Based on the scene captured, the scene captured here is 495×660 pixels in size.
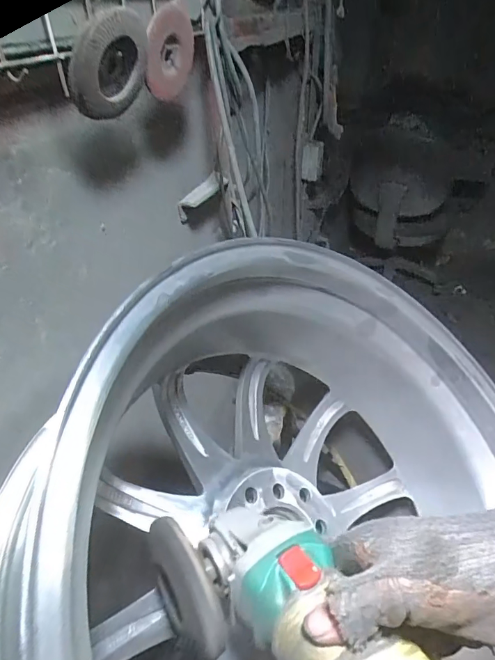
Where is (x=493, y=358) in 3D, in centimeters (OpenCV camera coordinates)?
(100.6, 11.8, 174.4)

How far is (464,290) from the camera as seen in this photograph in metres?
1.85

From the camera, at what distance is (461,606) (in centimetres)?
23.1

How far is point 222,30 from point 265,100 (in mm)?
459

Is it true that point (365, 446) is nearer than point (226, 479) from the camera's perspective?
No

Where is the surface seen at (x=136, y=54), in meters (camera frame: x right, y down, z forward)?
(-0.112, -0.278, 0.426)

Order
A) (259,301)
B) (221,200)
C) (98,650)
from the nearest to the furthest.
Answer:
(98,650) < (259,301) < (221,200)

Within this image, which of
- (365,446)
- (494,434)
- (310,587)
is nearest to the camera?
(310,587)

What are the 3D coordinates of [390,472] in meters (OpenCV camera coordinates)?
(0.177, 0.176, 0.531)

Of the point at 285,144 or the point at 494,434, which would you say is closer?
the point at 494,434

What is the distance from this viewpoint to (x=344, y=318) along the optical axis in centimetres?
47.1

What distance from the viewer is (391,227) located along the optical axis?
1803 mm

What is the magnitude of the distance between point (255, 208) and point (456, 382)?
560 mm

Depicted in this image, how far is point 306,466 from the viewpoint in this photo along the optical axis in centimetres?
49.6

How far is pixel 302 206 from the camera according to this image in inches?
53.41

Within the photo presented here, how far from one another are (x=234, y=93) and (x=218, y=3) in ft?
0.37

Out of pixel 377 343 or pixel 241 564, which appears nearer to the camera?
pixel 241 564

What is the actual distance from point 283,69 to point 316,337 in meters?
0.77

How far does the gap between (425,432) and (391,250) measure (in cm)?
150.0

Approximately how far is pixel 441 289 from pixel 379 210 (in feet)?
1.66

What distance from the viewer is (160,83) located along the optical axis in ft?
1.64

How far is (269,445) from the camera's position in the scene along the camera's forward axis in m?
0.48

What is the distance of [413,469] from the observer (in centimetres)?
51.8
